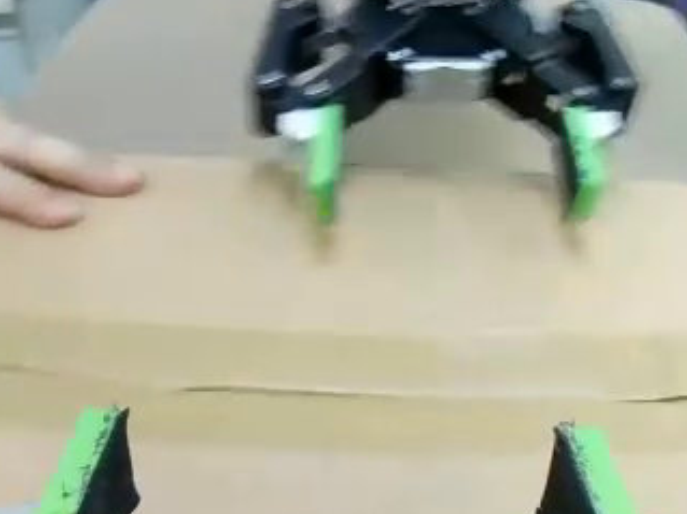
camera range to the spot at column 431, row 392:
226 mm.
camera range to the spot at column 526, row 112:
302 mm.
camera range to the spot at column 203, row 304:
253 mm.
